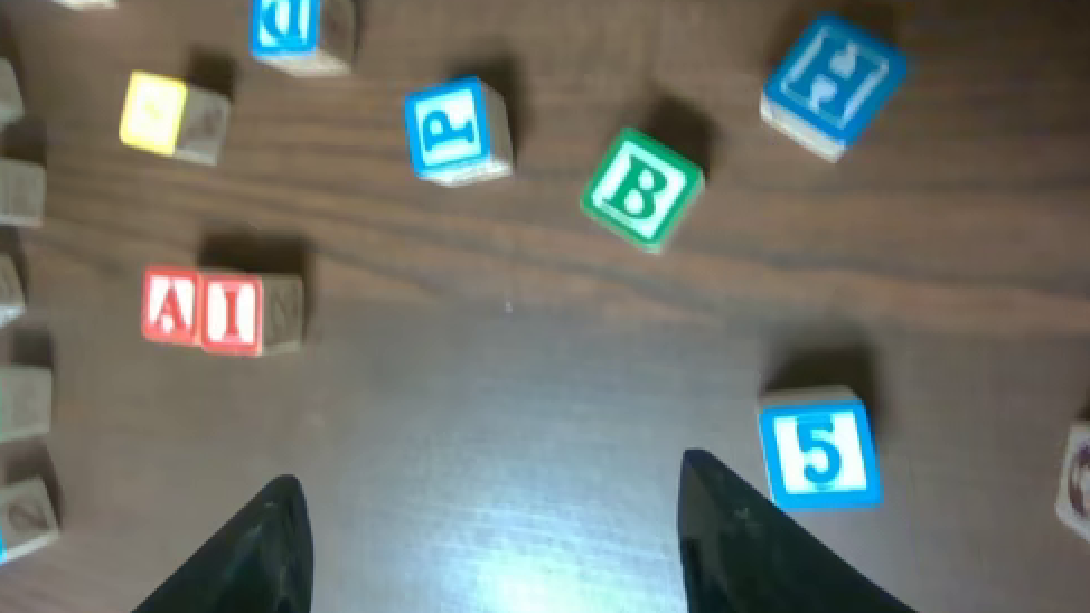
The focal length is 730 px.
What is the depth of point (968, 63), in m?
0.231
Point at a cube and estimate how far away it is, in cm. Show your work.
Location: (305, 14)
Edges: (251, 24), (354, 24)
Span in the image = 354 - 251 = 103 px
Physical span ≈ 4.1 cm
Distance from the camera = focal length × physical span / span in the image = 730 × 4.1 / 103 = 29.1 cm
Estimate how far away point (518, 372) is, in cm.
27.9
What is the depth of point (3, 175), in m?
0.344
